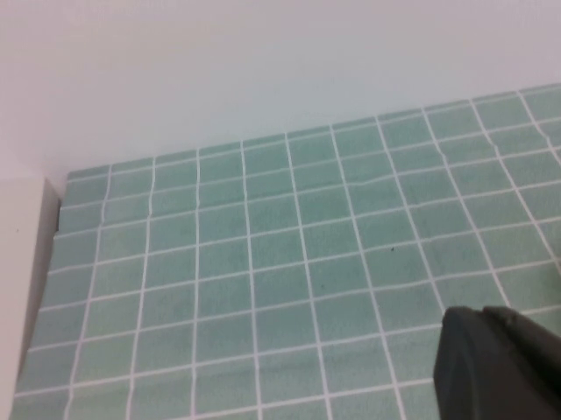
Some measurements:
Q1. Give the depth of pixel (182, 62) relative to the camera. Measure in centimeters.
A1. Maybe 56 centimeters.

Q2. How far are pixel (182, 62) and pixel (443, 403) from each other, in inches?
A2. Best guess: 20 inches.

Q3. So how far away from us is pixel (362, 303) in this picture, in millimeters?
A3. I'd estimate 475 millimeters.

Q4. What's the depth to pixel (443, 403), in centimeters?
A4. It's roughly 11 centimeters from the lens.

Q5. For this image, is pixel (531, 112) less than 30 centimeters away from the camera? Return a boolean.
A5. false

